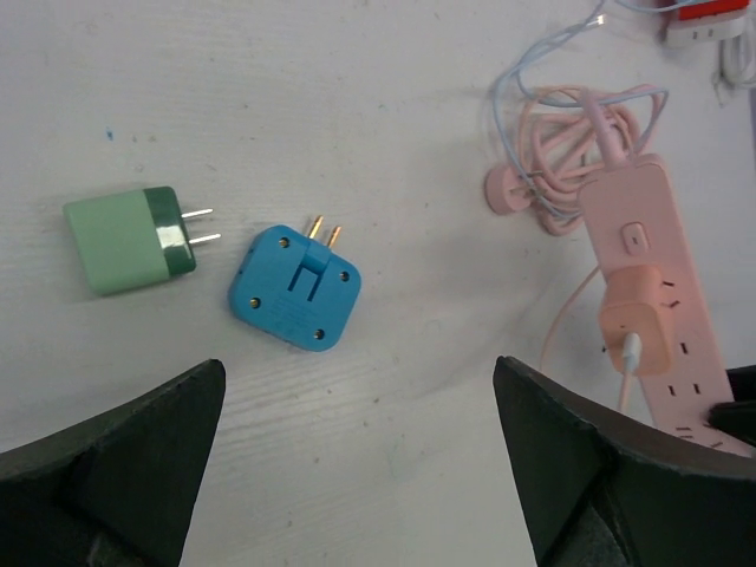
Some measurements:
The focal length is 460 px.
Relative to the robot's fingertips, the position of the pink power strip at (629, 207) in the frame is higher.
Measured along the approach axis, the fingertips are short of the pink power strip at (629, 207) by 0.11 meters.
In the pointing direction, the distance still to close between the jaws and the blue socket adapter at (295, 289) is 0.08 meters.
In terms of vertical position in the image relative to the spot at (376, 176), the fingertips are further down.
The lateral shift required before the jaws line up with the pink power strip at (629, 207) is 0.13 meters right.
